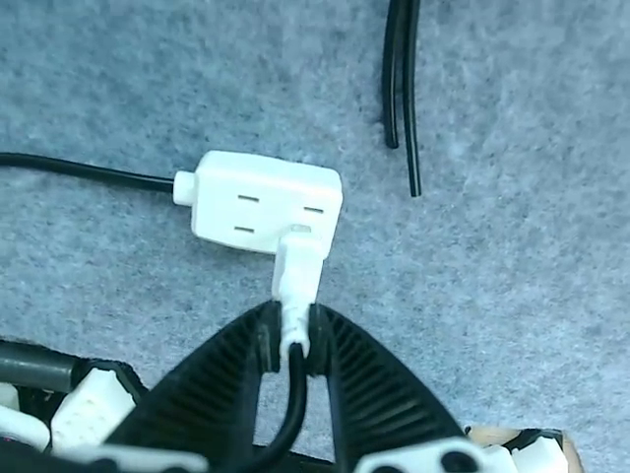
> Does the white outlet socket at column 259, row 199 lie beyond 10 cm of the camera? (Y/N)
Y
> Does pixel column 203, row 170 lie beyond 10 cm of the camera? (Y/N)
Y
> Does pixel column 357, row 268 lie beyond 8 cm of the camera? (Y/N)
Y
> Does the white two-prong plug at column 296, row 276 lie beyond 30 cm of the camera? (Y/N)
N
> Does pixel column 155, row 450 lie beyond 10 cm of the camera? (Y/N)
N
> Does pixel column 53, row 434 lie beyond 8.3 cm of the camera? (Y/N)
Y
